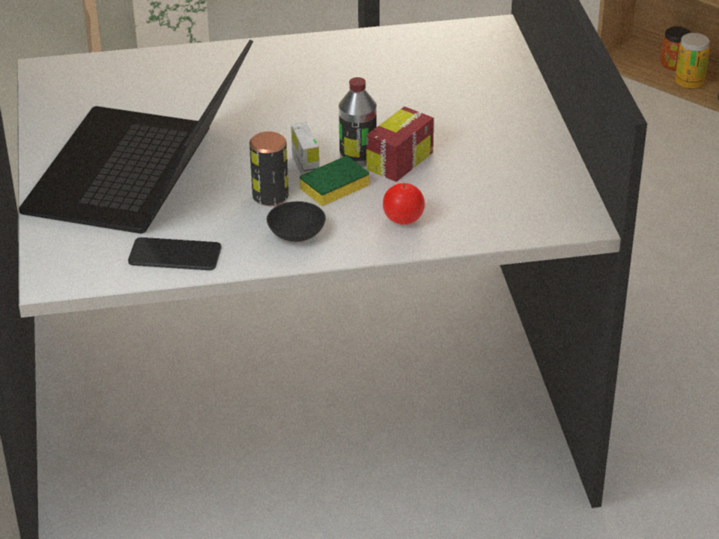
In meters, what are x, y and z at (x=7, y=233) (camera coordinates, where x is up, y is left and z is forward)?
(0.070, 0.697, 3.267)

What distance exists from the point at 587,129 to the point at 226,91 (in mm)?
667

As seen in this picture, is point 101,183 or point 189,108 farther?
point 189,108

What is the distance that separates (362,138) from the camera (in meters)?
3.016

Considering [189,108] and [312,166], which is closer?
[312,166]

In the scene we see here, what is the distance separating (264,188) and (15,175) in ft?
4.772

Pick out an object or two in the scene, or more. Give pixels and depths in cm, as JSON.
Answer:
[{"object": "can", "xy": [269, 168], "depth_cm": 290.7}, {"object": "sponge", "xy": [334, 180], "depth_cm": 297.1}]

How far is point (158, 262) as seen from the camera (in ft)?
9.262

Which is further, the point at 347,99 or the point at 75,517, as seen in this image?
the point at 75,517

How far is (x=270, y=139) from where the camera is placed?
9.552 ft

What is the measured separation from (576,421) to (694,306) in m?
0.594

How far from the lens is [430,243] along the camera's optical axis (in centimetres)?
287.2

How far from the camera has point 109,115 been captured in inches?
125.10

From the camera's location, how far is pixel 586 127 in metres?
3.017

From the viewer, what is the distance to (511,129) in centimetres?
315.0

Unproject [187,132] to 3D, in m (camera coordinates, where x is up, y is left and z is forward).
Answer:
(0.260, 0.326, 3.131)

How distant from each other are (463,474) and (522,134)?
2.346 feet

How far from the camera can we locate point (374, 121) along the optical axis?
3.015m
